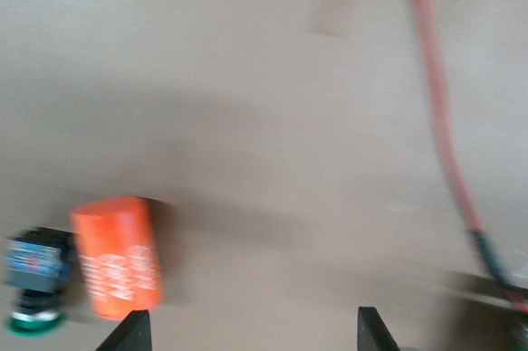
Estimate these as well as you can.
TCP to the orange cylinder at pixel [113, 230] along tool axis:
8 cm.
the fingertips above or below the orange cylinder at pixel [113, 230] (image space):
Below.
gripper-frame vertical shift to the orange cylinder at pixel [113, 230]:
Up by 2 cm.
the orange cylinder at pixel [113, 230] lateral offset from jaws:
Left by 10 cm.
